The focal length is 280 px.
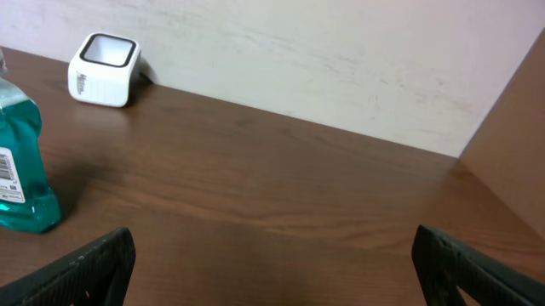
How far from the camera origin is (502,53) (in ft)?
1.81

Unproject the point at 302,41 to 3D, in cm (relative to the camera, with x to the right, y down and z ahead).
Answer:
(6.4, -21.5, 53.6)

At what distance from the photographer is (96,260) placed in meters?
0.07

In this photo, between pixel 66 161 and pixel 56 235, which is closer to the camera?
pixel 56 235

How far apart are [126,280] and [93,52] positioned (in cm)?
48.0

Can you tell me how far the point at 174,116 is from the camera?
1.606 ft

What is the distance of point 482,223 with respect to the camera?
1.516ft

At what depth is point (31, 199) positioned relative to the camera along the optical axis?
22.2 centimetres

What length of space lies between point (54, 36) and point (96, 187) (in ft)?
1.32

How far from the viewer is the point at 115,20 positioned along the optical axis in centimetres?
51.2

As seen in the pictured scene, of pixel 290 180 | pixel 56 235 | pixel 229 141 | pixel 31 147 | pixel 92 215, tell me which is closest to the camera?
pixel 31 147

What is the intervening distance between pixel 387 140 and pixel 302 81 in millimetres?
254

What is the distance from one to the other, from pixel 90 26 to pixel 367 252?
609 mm

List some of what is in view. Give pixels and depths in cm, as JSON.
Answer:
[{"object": "scanner", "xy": [101, 58], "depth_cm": 44.8}, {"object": "bottle", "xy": [17, 161], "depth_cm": 20.0}]

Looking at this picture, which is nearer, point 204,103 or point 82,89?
point 82,89

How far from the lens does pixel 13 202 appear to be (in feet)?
0.71

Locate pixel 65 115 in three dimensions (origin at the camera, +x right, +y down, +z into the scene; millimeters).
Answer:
(-304, -55, 407)

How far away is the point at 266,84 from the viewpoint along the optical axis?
0.58 m
